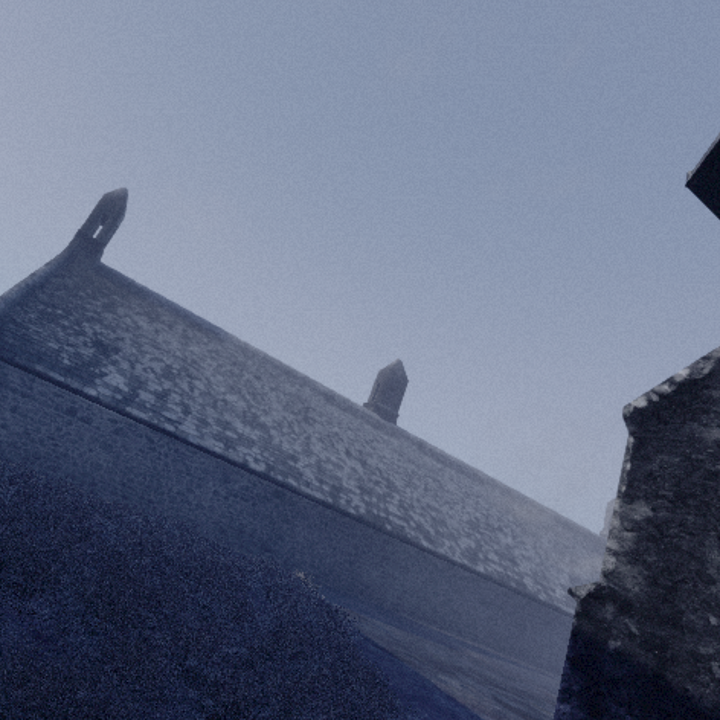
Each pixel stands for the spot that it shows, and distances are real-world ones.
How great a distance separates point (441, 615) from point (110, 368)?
17.9 m

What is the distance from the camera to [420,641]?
1607 centimetres

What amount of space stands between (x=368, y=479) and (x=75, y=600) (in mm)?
19579

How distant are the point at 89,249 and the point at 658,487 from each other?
23824 mm

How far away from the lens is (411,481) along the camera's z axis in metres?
27.1

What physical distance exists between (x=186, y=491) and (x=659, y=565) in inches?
640

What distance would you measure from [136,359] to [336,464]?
33.3 feet

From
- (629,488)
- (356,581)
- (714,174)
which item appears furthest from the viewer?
(356,581)

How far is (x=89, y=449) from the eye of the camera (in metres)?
16.2

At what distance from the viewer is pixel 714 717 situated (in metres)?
4.09

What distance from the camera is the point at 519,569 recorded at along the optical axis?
1072 inches

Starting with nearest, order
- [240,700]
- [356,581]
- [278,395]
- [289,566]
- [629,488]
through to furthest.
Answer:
[240,700] < [629,488] < [289,566] < [356,581] < [278,395]

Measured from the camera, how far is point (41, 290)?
724 inches

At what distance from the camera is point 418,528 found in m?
23.8

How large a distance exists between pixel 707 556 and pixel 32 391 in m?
17.7

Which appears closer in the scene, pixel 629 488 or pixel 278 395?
pixel 629 488

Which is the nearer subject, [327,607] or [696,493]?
[696,493]

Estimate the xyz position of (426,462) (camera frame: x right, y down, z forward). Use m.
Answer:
(3.75, 6.06, 30.32)

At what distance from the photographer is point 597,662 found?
15.2ft

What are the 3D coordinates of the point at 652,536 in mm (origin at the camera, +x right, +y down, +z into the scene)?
(2579, 1558, 4809)

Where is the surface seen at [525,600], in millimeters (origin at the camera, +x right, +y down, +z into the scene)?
(7937, 11733, 26018)

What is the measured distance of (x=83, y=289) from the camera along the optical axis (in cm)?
2021

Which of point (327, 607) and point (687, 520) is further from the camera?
point (327, 607)
